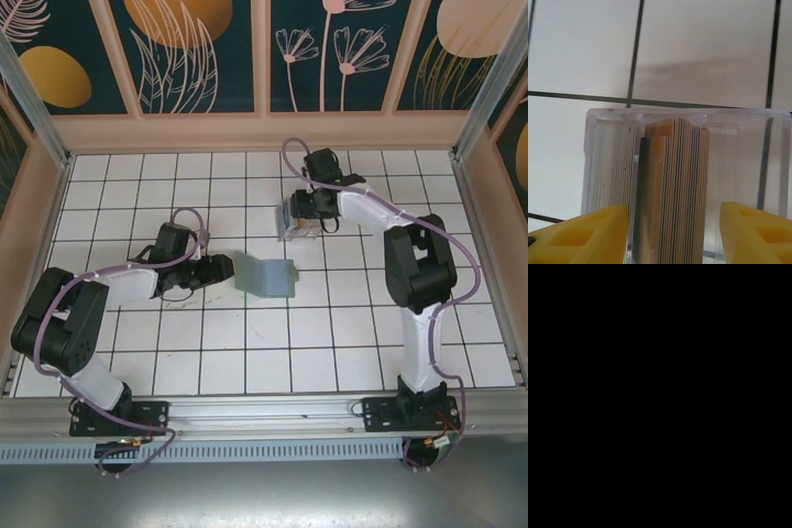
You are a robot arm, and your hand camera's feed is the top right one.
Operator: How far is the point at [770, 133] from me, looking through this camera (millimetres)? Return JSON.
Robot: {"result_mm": 142}
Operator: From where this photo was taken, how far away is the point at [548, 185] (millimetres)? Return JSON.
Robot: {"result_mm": 177}
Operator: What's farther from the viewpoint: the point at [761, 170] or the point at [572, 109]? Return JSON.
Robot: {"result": "point at [572, 109]"}
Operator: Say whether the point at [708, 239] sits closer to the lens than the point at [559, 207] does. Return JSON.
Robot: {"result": true}
